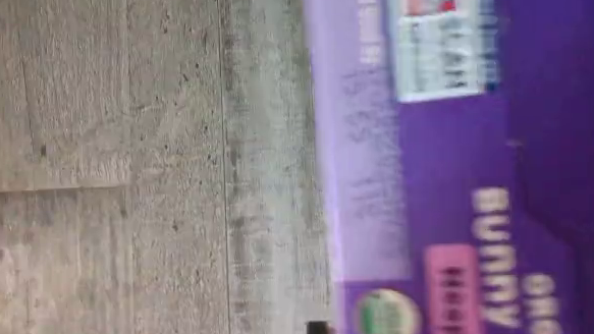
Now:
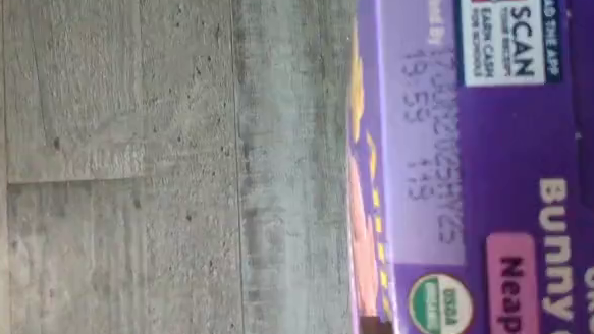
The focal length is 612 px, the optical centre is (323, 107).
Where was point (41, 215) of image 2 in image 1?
[27, 224]
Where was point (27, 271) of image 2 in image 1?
[12, 280]
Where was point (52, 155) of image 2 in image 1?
[39, 163]
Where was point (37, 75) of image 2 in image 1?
[24, 82]
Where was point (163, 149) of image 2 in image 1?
[150, 157]
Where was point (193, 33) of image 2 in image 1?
[180, 39]
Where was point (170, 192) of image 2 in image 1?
[157, 201]
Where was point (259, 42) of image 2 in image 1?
[247, 48]
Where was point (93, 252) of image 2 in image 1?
[78, 261]
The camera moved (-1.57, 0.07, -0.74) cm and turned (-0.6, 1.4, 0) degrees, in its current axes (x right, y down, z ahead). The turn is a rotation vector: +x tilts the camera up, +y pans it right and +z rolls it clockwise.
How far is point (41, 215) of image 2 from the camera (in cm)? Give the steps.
Match in image 1: (27, 224)
Lens distortion: small
Corrected for the turn = (27, 224) rotated by (0.6, -1.4, 0) degrees = (9, 219)
Shift in x = 9 - 41 = -32 px
Pixels from centre = 9 - 323 = -314 px
Depth = (focal length · move right - pixels from centre · move ahead) / shift = (612 · (-1.57) - (-314) · (-0.74)) / (-32) = (-960.84 - 232.36) / (-32) = -1193.2 / (-32) = 37.3 cm
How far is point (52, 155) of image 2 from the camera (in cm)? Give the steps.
Match in image 1: (39, 163)
Lens distortion: small
Corrected for the turn = (39, 163) rotated by (0.6, -1.4, 0) degrees = (21, 157)
Shift in x = 21 - 52 = -31 px
Pixels from centre = 21 - 323 = -302 px
Depth = (focal length · move right - pixels from centre · move ahead) / shift = (612 · (-1.57) - (-302) · (-0.74)) / (-31) = (-960.84 - 223.48) / (-31) = -1184.32 / (-31) = 38.2 cm
